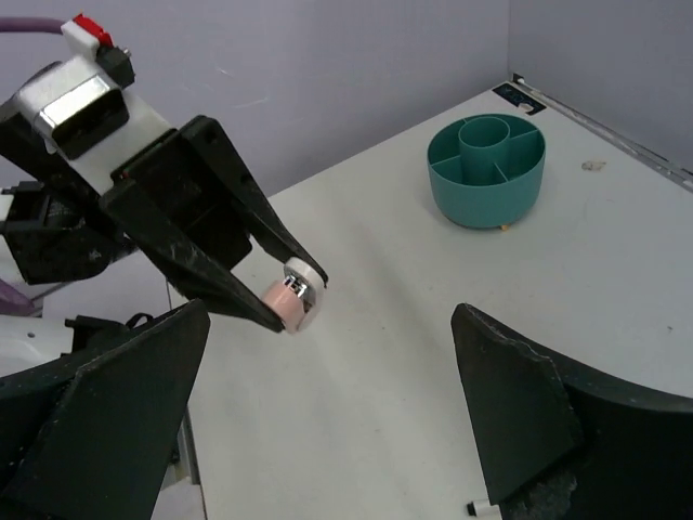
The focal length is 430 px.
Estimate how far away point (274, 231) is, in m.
0.261
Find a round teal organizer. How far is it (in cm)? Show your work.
Position in the image: (484, 157)
Endpoints: (486, 115), (486, 226)
Apparent span = 226 - 115 = 111 px
Actual span ≈ 14.4 cm
Depth = focal length * actual span / apparent span = 430 * 14.4 / 111 = 55.8 cm
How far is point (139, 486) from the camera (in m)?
0.103
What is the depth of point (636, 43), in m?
0.562
